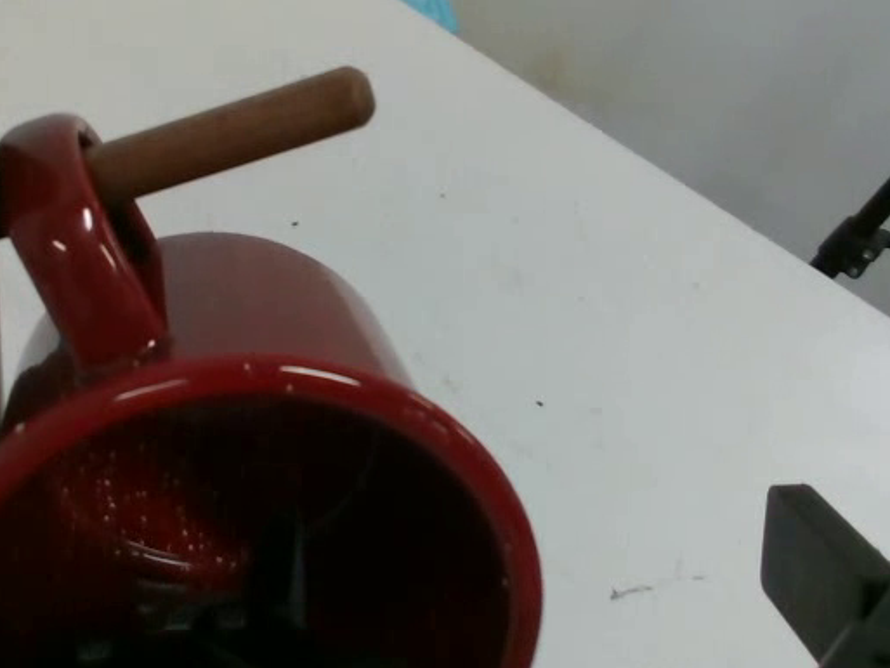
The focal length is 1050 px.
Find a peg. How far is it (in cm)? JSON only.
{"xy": [231, 134], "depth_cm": 15.4}
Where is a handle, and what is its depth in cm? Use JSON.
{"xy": [75, 233], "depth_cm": 15.6}
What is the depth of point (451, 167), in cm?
59.2
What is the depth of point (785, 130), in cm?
103.0
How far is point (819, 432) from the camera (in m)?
0.553
